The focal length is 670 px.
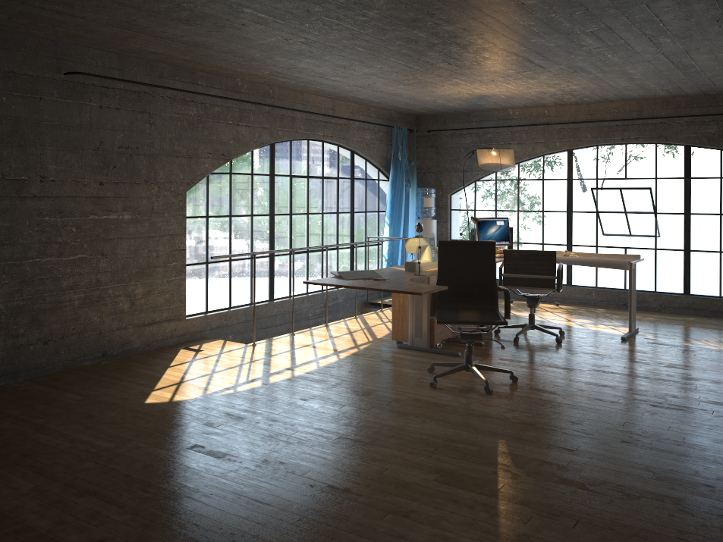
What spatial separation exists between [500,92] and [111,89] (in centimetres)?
416

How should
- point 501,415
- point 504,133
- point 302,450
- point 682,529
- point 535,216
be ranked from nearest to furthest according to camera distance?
point 682,529 < point 302,450 < point 501,415 < point 504,133 < point 535,216

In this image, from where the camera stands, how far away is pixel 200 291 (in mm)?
22513

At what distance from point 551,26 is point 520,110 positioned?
14.3 ft

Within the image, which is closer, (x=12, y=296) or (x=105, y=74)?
(x=12, y=296)

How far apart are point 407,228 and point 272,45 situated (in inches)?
175

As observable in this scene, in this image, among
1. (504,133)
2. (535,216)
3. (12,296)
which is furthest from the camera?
(535,216)

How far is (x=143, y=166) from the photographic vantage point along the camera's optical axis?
5651 millimetres

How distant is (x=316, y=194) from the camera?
39525 millimetres

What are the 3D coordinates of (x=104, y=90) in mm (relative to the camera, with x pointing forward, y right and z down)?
(5267, -2082, -1455)

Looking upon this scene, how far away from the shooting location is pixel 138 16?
419 centimetres

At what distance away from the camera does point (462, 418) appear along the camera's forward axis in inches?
166

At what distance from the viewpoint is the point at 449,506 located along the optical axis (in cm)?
304

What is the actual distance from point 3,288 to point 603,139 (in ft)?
22.0

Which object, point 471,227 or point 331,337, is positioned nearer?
point 331,337

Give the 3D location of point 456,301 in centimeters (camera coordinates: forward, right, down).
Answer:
(522, 73, 23)

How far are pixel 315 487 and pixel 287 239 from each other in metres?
33.3

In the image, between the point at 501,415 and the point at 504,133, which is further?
the point at 504,133

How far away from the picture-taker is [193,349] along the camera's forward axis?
5982mm

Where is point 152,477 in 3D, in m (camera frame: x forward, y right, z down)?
(3.30, -0.99, 0.98)

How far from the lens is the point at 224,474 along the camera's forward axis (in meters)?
3.35

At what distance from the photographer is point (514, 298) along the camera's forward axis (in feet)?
29.6

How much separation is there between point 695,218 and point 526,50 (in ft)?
50.1
